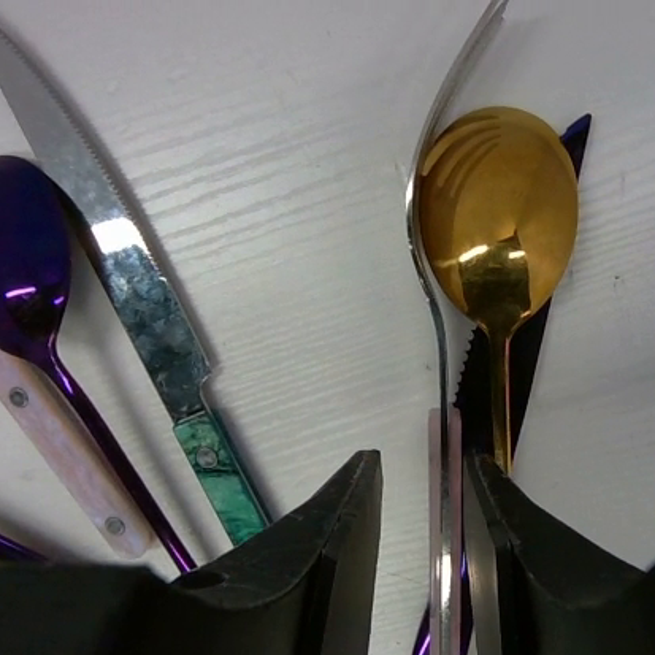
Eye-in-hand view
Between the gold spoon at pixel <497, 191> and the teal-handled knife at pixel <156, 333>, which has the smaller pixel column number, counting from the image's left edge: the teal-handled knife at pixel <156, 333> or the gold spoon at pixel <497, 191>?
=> the teal-handled knife
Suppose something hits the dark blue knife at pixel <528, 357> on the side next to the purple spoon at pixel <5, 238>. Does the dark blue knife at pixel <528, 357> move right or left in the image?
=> right
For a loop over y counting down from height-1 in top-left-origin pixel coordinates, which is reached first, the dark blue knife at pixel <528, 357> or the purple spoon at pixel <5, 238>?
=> the dark blue knife
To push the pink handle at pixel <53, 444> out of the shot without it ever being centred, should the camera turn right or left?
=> right
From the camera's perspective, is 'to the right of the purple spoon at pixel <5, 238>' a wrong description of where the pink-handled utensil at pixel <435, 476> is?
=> no
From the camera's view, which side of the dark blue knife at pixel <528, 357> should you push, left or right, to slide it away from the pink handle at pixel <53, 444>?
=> left
